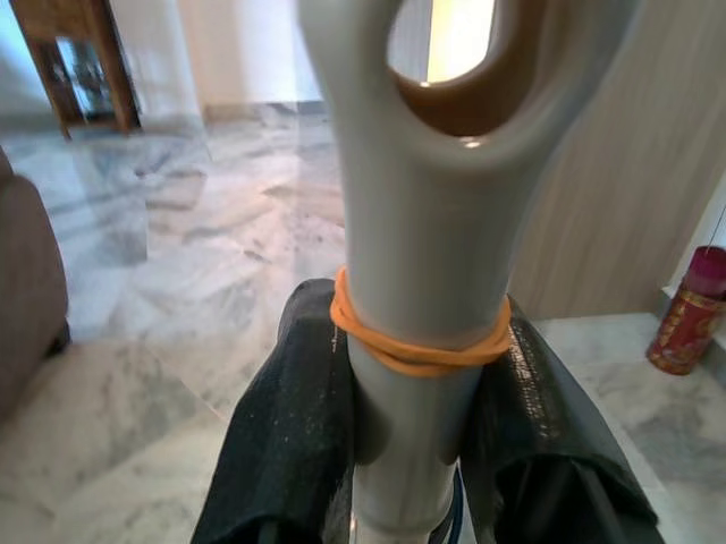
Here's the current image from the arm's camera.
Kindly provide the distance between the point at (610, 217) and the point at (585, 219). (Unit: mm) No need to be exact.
59
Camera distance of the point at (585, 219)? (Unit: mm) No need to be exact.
1046
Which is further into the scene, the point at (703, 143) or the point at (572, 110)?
point at (703, 143)
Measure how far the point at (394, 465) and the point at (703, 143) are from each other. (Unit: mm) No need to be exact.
1158
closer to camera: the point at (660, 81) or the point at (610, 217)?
point at (660, 81)
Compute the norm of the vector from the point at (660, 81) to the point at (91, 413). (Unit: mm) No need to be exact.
1339
